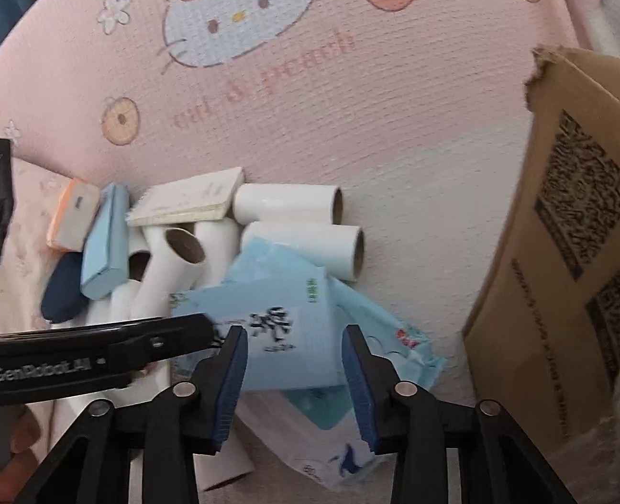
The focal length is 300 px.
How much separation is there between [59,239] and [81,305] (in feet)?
0.274

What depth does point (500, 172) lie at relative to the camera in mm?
246

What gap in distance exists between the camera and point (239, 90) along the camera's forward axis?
0.892 ft

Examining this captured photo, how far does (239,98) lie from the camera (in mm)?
276

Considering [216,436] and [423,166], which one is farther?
[423,166]

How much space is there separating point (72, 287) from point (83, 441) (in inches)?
10.94

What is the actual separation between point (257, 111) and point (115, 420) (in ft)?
0.963

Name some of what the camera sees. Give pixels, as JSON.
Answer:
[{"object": "carton", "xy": [578, 239]}]

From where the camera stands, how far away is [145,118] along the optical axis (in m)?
0.293

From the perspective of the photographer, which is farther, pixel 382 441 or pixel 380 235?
pixel 380 235

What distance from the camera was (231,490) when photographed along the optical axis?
0.552ft

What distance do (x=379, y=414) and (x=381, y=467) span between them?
14.2cm

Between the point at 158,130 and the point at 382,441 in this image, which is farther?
the point at 158,130

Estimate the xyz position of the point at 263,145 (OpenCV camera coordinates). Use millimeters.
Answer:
(-48, -113, 295)

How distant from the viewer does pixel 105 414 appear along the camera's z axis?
0.060 m

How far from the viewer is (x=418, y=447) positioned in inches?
2.18

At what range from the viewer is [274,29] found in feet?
0.772

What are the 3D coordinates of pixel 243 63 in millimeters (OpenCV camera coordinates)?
(-66, -198, 257)
